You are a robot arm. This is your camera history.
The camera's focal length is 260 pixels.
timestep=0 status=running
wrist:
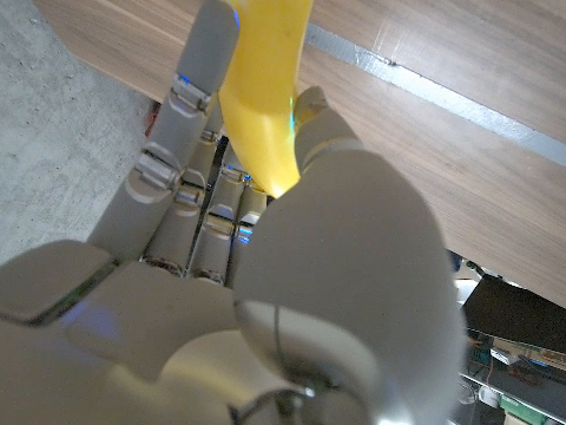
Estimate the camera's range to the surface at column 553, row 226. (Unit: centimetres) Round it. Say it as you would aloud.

Thirty-three centimetres.

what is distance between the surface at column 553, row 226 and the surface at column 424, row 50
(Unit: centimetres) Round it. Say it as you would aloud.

Twenty-six centimetres.

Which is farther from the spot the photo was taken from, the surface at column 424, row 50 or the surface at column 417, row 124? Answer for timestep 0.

The surface at column 417, row 124.

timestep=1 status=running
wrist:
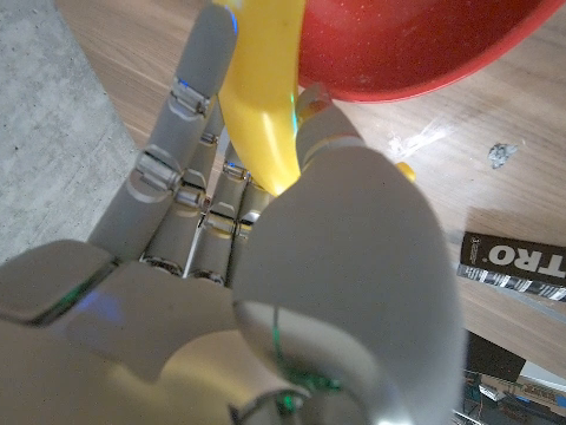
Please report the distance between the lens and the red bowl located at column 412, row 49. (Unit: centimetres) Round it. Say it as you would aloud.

Seventeen centimetres.

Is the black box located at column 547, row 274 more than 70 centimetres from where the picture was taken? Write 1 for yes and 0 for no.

0

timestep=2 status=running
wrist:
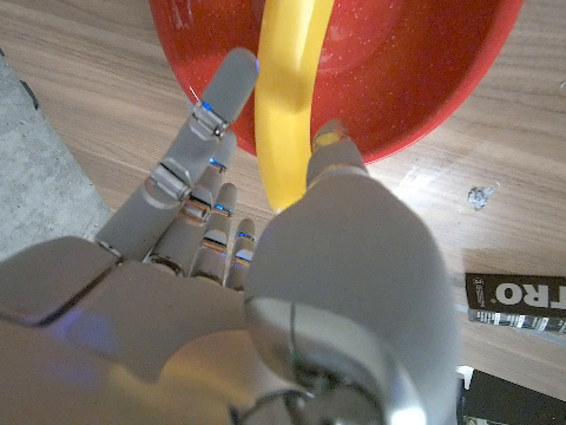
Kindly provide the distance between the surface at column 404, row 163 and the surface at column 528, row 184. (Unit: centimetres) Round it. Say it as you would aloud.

Nine centimetres.

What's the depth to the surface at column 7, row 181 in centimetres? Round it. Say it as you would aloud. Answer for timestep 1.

Thirty-two centimetres.

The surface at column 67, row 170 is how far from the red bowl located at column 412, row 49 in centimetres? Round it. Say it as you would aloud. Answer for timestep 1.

Fifty-one centimetres.

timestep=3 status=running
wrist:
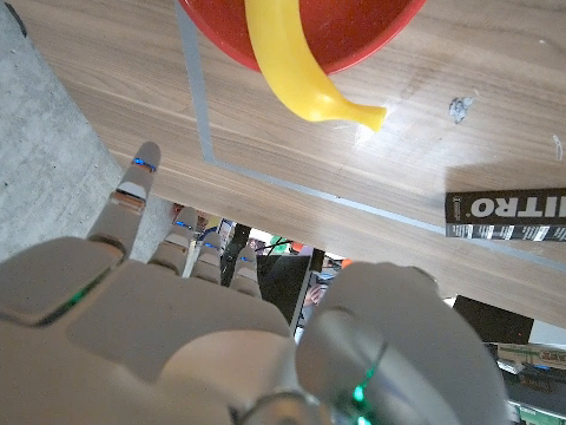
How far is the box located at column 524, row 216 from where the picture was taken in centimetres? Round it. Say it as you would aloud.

Thirty-three centimetres.

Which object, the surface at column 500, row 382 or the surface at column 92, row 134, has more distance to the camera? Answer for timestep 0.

The surface at column 500, row 382.

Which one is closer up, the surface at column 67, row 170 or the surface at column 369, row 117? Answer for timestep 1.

The surface at column 369, row 117.

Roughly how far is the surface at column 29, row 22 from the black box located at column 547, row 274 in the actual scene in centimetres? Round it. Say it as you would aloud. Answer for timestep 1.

Sixty-three centimetres.

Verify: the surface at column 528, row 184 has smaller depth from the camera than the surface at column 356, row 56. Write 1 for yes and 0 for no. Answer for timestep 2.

0

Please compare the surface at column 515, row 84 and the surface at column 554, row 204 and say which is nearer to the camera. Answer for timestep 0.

The surface at column 515, row 84.

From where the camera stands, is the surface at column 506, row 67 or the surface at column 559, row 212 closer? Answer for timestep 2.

The surface at column 506, row 67.

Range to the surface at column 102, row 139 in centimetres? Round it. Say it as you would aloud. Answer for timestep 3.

Forty-seven centimetres.

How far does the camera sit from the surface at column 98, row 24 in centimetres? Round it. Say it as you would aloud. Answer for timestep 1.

Twenty-nine centimetres.

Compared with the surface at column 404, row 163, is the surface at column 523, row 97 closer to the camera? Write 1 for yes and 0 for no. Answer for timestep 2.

1

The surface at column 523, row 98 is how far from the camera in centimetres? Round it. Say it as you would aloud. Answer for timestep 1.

Twenty centimetres.

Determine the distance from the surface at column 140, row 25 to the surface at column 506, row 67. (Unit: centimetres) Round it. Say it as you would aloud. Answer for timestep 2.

Twenty-five centimetres.

